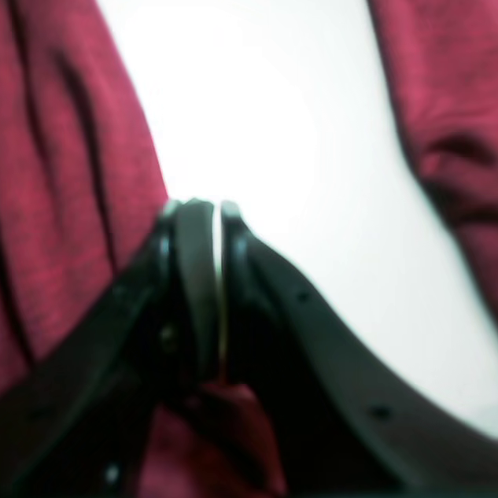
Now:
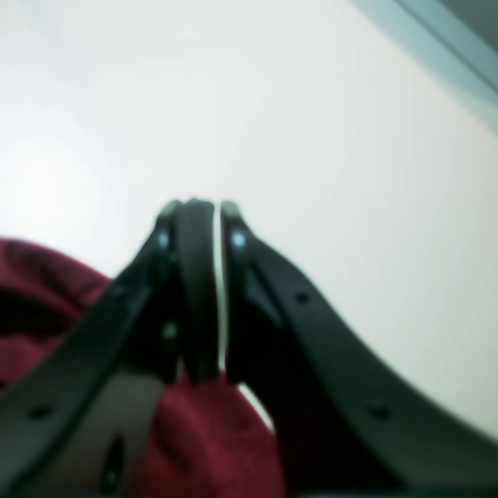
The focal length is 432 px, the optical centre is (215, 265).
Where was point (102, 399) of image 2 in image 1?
on the gripper
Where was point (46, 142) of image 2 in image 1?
[329, 84]
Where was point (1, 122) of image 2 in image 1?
[276, 47]
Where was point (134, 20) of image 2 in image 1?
out of view
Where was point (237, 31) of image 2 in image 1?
out of view
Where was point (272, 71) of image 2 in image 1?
out of view
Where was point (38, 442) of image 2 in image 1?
on the gripper
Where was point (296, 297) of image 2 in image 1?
on the gripper
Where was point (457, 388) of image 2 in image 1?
out of view
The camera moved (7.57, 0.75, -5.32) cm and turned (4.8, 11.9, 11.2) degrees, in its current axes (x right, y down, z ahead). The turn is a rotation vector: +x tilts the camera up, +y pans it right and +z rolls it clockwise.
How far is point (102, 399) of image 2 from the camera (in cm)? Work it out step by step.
Match in image 1: it moves with the camera, so can't triangulate
Depth by eye ≈ 6.4 cm
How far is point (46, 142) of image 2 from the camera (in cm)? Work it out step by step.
Match in image 1: (329, 84)
Lens distortion: small
Without the rotation = (329, 84) rotated by (-4.8, -11.9, -11.2) degrees = (204, 120)
Parallax in x = 204 − 46 = 158 px
Pixels from centre = 204 − 215 = -11 px
Depth = (focal length × move right − pixels from centre × move ahead) / parallax = (432 × 7.57 − (-11) × (-5.32)) / 158 = (3270.24 − 58.52) / 158 = 3211.72 / 158 = 20.3 cm
